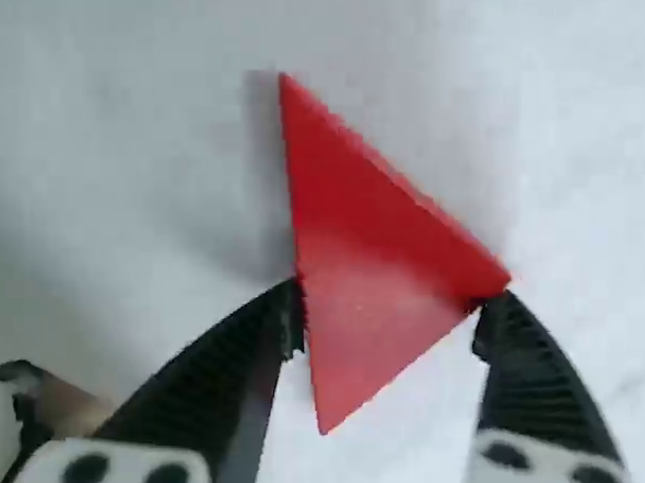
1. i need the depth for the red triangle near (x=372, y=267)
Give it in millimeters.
Approximately 129 mm.
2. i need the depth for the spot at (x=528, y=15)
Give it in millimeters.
Approximately 105 mm.
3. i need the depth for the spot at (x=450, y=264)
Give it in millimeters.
Approximately 130 mm.
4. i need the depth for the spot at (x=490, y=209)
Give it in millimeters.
Approximately 127 mm.
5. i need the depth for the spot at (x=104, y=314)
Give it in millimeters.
Approximately 139 mm.
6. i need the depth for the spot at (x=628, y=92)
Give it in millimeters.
Approximately 113 mm.
